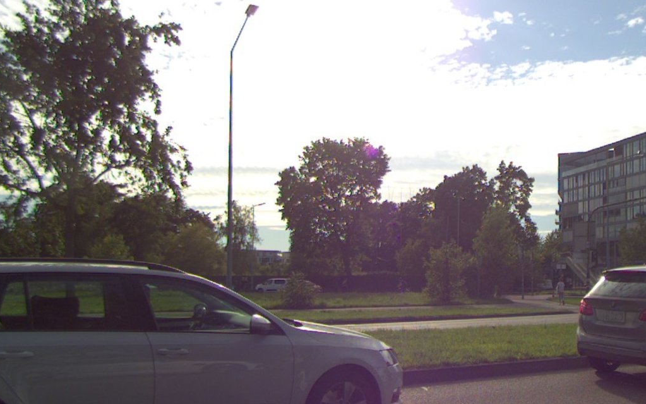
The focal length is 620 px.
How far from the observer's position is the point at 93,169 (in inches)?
858

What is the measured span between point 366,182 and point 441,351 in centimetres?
7047

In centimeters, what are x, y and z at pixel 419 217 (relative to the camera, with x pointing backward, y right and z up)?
(-7705, 1216, -190)

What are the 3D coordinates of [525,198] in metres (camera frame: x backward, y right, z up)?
(-73.63, 24.60, 0.47)

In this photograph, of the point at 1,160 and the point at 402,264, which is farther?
the point at 402,264

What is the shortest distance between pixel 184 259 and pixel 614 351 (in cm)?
7563

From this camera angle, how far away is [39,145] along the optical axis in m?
22.3

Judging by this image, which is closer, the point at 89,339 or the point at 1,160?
the point at 89,339

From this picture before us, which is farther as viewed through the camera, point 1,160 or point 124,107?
point 1,160

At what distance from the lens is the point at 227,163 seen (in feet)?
76.9

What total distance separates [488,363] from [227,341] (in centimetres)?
494

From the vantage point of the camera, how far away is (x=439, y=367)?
8.11 meters

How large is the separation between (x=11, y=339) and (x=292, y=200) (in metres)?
76.1

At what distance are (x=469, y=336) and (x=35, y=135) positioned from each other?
16.5 m

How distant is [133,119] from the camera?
70.3ft

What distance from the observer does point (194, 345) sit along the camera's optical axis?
4.69 metres

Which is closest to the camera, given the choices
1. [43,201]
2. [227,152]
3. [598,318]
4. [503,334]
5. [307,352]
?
[307,352]

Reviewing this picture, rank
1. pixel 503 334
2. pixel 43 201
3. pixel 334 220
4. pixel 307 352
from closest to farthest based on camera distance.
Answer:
pixel 307 352 → pixel 503 334 → pixel 43 201 → pixel 334 220

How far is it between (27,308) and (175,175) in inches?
707

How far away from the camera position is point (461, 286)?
41.7m

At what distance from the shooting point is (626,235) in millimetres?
69949

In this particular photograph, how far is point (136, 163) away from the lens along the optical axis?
71.3 feet

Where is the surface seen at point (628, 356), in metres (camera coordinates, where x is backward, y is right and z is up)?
(-7.38, 3.89, -1.87)
